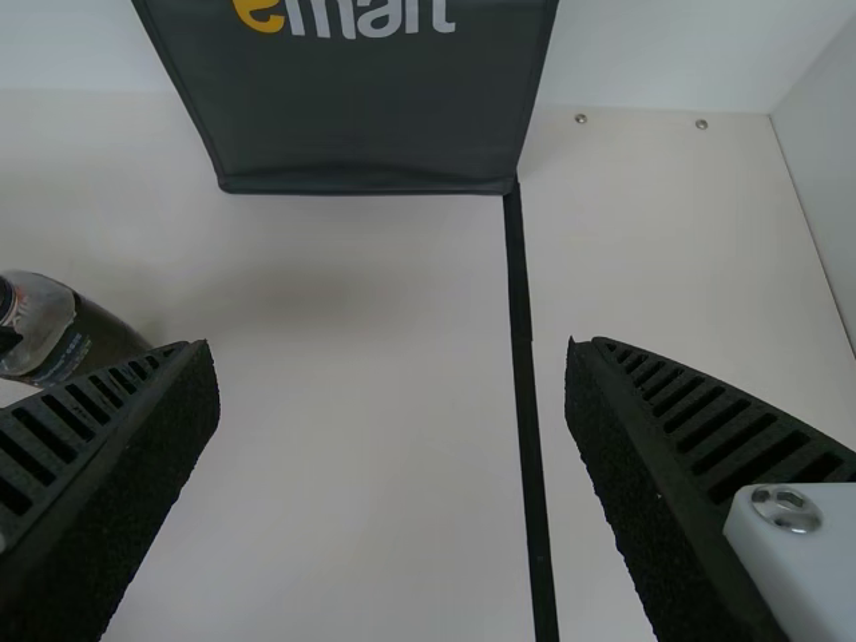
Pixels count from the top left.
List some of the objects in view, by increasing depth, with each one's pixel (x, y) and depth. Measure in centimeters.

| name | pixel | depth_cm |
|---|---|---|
| dark plastic bottle | [51, 335] | 32.1 |
| dark gray emart bag | [282, 96] | 41.7 |

